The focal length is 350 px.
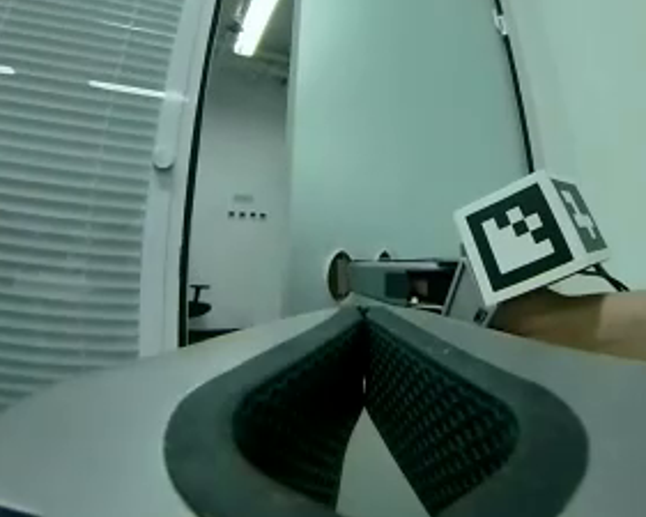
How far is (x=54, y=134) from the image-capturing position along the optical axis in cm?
41.9

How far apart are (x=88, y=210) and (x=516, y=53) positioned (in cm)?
111.0

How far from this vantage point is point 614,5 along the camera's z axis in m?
0.657

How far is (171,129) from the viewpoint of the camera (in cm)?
47.8

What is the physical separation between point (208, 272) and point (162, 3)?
11.752 ft

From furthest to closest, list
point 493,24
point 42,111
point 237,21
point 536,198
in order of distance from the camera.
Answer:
point 237,21 → point 493,24 → point 42,111 → point 536,198

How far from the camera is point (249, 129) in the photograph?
3.912 meters

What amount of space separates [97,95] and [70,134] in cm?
7.1

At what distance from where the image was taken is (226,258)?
392.1 cm

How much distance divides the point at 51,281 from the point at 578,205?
1.959 ft

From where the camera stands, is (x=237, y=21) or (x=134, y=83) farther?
(x=237, y=21)

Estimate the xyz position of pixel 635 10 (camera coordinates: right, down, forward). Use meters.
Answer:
(0.940, -0.663, 0.606)

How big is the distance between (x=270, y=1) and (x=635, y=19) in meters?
2.365

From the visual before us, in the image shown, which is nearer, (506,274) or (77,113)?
(506,274)

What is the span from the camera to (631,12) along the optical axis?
62.1cm

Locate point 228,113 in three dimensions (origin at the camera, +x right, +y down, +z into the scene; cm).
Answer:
(-115.0, -164.4, 380.0)

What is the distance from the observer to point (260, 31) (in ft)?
8.033

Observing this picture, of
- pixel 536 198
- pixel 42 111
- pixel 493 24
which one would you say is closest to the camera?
pixel 536 198

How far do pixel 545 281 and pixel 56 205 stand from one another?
562 mm

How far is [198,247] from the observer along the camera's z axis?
12.493 ft

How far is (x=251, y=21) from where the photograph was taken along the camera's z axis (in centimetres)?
232.9

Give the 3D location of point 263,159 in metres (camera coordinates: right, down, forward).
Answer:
(-0.726, -1.139, 3.999)

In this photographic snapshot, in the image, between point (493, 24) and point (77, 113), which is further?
point (493, 24)
